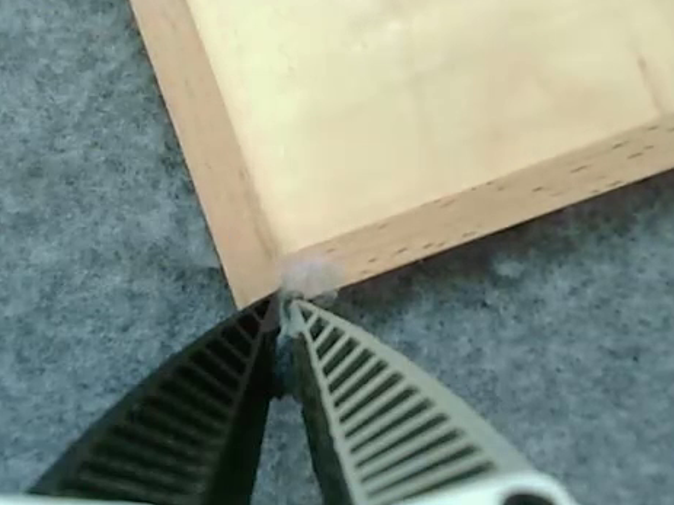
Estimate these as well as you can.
Tell me if the wooden tray located at (188, 101) is beyond 7.2 centimetres from the camera. Write 1 for yes and 0 for no.
1
At what distance from the camera does the spot at pixel (320, 163) appear? Use centimetres. Leave out the unit.
13.0
Need depth of the spot at pixel (385, 272) from the camera. Use centimetres. Leave out the unit.
13.1
Could you check if the spot at pixel (526, 90) is closer to the camera than 6.4 centimetres? Write 1 for yes and 0 for no.
0
What distance is the spot at pixel (559, 345) from the camera at? Use centimetres. Leave out the unit.
13.0
